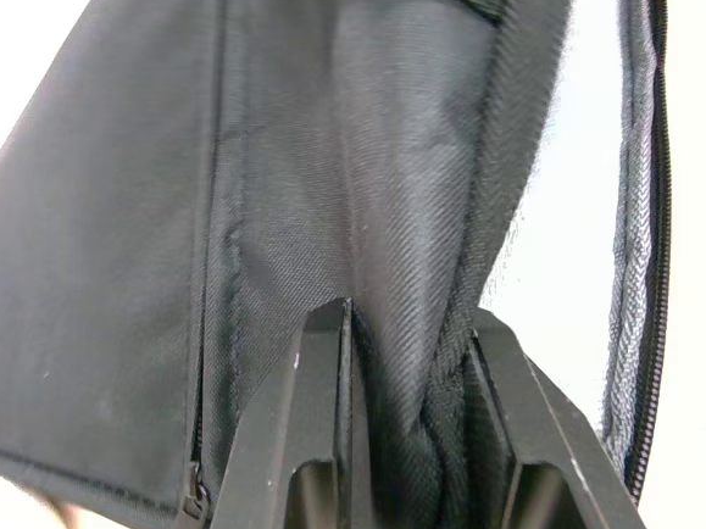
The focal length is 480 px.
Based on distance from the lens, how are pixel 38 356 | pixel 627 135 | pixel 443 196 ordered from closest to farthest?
pixel 443 196 → pixel 627 135 → pixel 38 356

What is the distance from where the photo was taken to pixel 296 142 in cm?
11.9

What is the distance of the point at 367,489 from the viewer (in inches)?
3.03

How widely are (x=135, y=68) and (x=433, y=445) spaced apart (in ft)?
0.475

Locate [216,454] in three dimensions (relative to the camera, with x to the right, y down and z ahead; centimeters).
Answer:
(-3.0, 4.2, 10.6)

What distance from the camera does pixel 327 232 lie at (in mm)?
108

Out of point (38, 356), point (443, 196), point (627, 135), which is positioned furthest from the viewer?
point (38, 356)

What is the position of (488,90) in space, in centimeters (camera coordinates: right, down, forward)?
(2.2, -2.8, 7.9)

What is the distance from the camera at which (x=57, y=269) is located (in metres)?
0.151

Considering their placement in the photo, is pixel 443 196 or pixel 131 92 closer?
pixel 443 196

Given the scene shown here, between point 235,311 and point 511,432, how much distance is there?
72mm

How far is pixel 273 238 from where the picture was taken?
114mm

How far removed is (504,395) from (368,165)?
4.3 centimetres

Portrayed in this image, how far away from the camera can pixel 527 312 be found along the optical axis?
9.7cm

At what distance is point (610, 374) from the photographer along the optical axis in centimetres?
9.3

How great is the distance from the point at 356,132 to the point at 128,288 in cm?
8.5

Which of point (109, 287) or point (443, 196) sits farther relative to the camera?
point (109, 287)

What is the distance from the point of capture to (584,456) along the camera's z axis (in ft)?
0.198

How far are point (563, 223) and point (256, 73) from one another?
8.8 cm

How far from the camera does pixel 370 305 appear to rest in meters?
0.079

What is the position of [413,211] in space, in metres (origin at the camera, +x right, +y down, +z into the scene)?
(0.009, -0.008, 0.074)
